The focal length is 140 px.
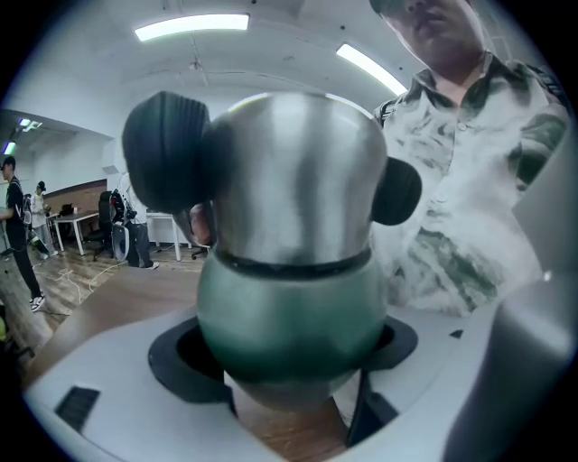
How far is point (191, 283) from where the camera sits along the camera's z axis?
447 mm

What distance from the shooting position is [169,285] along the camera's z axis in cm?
40.6
